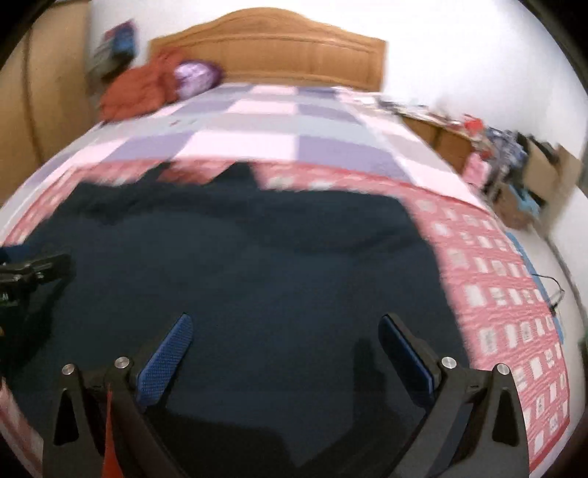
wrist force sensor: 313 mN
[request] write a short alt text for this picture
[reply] a dark piece of clothing lies spread out on a bed in front of two black gripper fingers.
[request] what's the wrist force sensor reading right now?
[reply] the wrist force sensor reads 313 mN.
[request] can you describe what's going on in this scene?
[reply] a gripper is hovering over a bed where a dark garment is laid out on patterned bedding. there's a wooden headboard at the far end, with some cushions or soft things piled on the left. the right side of the room has a wooden nightstand and some clutter by a pale wall.
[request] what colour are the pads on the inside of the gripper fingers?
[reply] blue
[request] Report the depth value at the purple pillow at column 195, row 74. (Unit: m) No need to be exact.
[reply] 1.06
